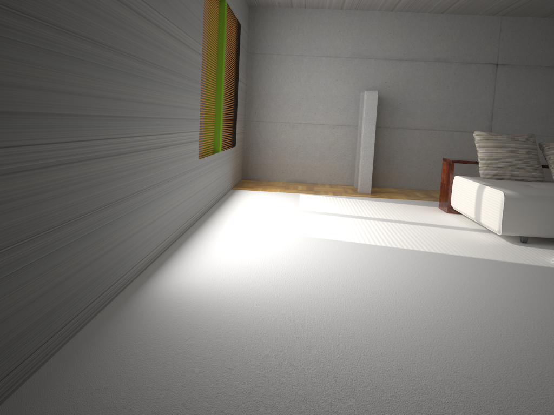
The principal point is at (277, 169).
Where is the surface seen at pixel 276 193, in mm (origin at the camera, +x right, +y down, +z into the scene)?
(-13, 370, 7393)

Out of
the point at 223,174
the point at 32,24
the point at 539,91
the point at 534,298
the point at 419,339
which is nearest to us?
the point at 32,24

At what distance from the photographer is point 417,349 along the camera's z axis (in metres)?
2.40

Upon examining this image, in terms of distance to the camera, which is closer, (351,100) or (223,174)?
(223,174)

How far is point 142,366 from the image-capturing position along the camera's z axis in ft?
6.94

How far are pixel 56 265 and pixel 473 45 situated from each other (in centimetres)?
816

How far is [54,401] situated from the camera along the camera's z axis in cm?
182

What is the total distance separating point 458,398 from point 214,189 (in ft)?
14.4

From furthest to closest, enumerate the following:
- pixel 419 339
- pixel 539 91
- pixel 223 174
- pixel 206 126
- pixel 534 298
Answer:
1. pixel 539 91
2. pixel 223 174
3. pixel 206 126
4. pixel 534 298
5. pixel 419 339

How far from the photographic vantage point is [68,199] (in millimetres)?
2225

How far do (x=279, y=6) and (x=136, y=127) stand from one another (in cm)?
615

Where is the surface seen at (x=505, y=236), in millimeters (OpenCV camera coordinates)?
(2455, 724, 5149)

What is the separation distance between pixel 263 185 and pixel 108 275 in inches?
219

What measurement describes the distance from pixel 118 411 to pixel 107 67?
1684 mm

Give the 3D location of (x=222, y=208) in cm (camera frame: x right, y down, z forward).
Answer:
(-67, 48, 592)

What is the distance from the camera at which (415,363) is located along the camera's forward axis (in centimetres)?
227

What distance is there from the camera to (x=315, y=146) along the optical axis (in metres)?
8.78

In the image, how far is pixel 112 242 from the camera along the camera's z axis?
9.14 ft

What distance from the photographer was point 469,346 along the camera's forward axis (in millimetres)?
2470

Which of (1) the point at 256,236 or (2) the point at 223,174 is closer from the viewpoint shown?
(1) the point at 256,236

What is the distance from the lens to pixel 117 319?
102 inches

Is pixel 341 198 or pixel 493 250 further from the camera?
pixel 341 198

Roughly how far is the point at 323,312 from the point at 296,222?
2473 mm
